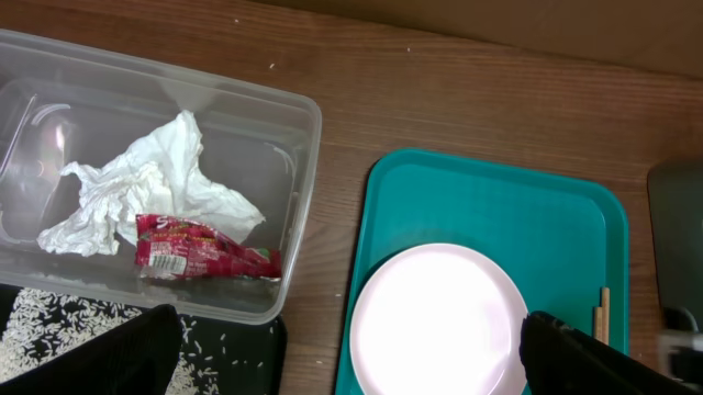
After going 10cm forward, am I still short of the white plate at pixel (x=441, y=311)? yes
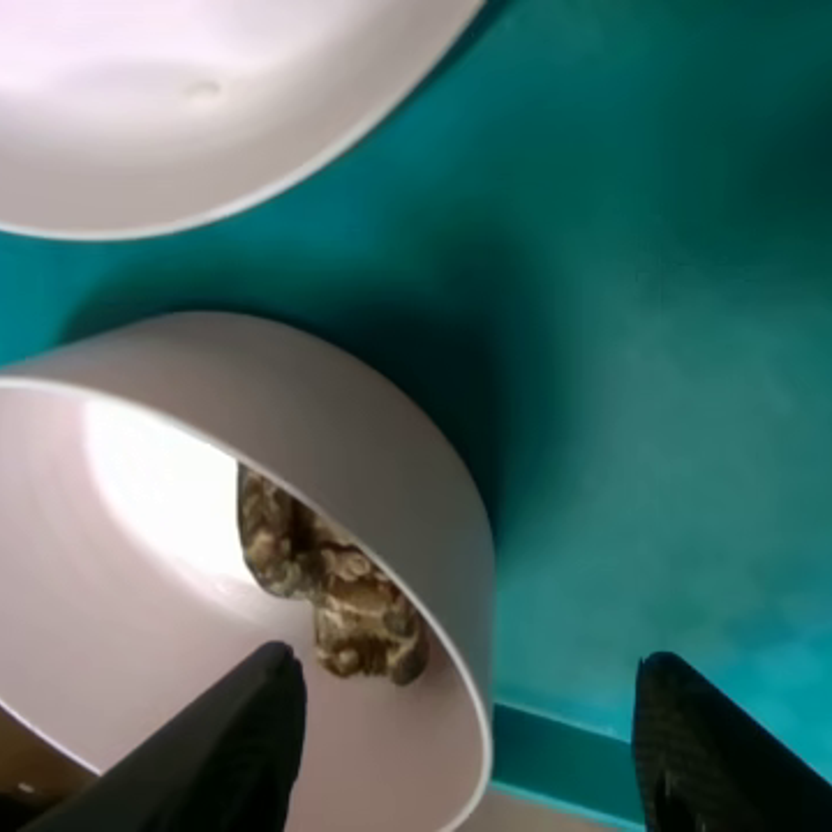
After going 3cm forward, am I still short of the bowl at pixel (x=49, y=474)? yes
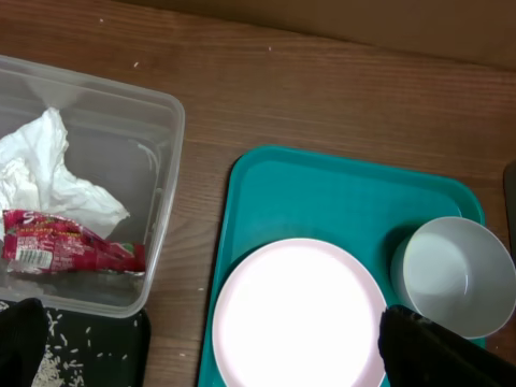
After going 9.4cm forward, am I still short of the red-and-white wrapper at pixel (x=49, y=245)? yes
